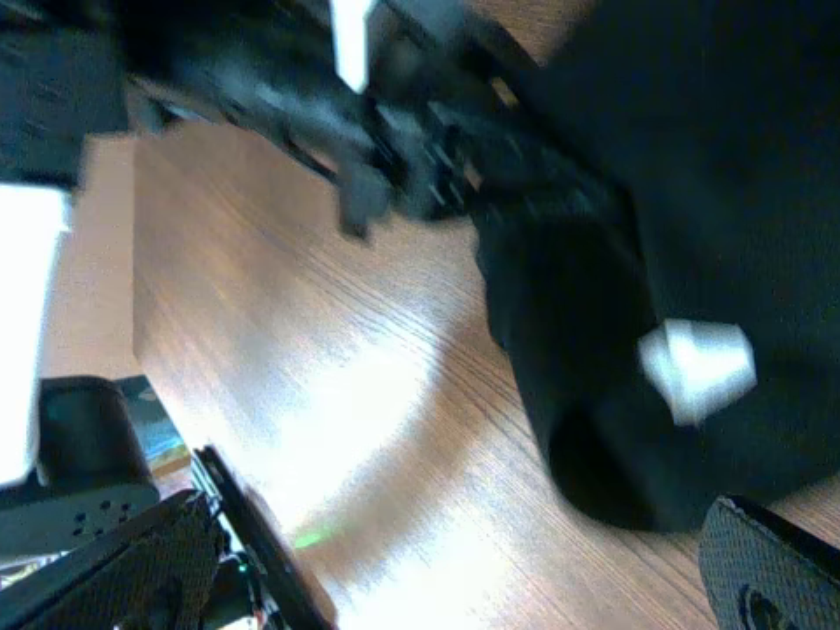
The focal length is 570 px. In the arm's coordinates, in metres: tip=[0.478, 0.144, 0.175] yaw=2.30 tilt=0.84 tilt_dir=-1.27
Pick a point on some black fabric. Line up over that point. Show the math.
Black fabric: pixel (741, 105)
Where the gripper would land: (790, 369)
Gap right in the image ≈ -0.023 m
Gap up in the image ≈ 0.101 m
Image right, in the arm's axes = (cos(yaw), sin(yaw)) = (cos(2.30), sin(2.30)) = (-0.666, 0.746)
Image up, in the arm's axes = (-sin(yaw), cos(yaw)) = (-0.746, -0.666)
Move = gap right × image right + gap up × image up = -0.023 × (-0.666, 0.746) + 0.101 × (-0.746, -0.666) = (-0.060, -0.084) m
Goal = tip + move = (0.478, 0.144) + (-0.060, -0.084) = (0.418, 0.060) m
Distance to move = √((-0.060)² + (-0.084)²) = 0.103 m
Already lined up (within 0.02 m)? 0.103 ≥ 0.02, so no
